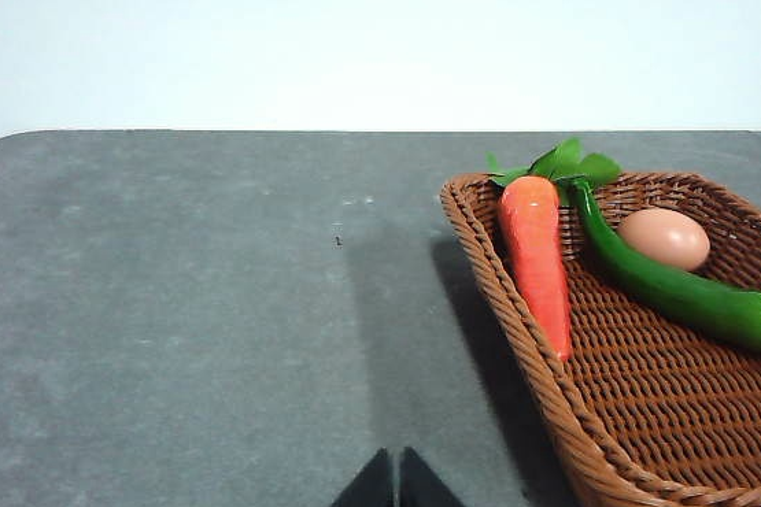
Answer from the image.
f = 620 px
Who's farther from the camera here, the red-orange carrot or the basket?
Answer: Farther: the red-orange carrot
What is the length of the pale egg at its widest or tallest, whichever is longer?
Answer: close to 5.7 cm
